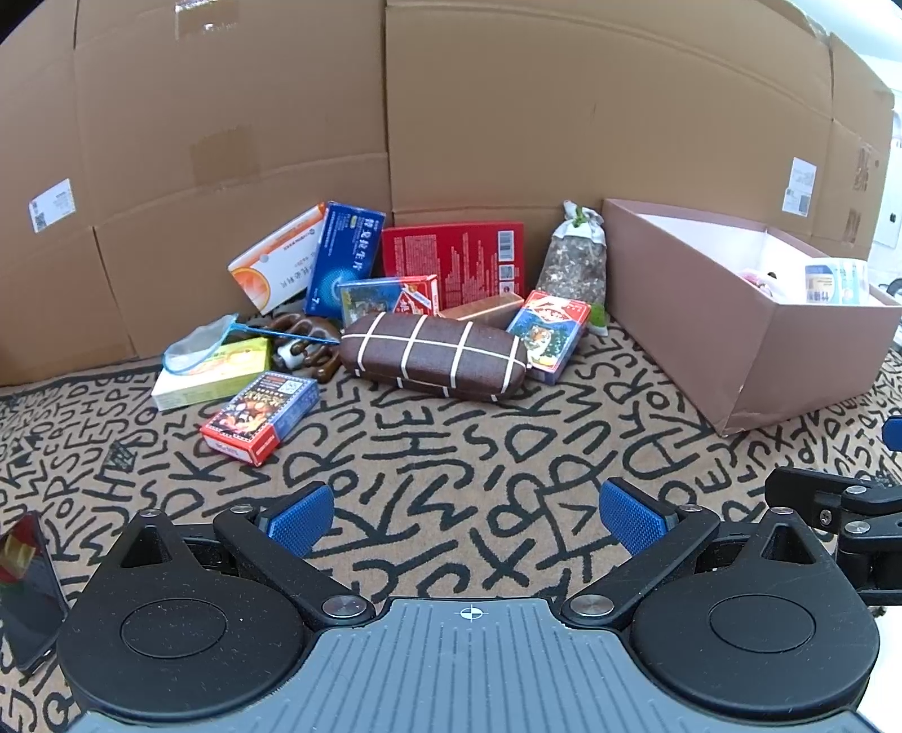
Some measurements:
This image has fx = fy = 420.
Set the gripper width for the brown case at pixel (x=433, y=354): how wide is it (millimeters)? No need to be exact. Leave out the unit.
62

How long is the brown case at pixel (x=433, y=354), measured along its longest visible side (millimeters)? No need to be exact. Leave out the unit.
151

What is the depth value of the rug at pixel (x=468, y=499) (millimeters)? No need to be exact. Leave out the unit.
244

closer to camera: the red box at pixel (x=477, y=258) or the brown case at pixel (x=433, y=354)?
brown case

